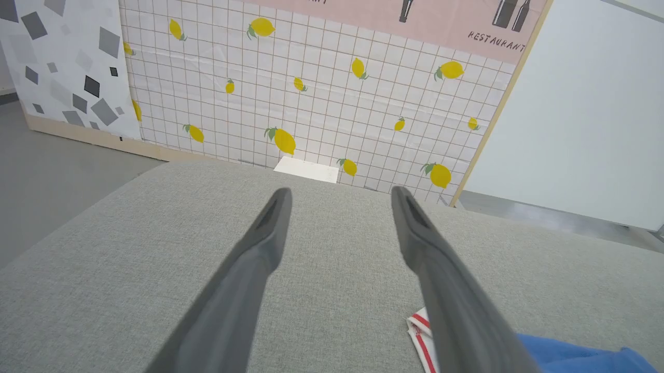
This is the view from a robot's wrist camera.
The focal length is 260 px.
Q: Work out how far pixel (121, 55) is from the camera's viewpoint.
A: 85.0 cm
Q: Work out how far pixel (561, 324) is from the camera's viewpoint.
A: 25.3 cm
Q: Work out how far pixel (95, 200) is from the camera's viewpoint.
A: 80.5 cm
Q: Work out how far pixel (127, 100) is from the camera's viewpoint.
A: 93.8 cm
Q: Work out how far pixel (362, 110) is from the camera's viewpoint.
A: 86.6 cm
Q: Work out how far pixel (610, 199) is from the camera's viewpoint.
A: 111.9 cm
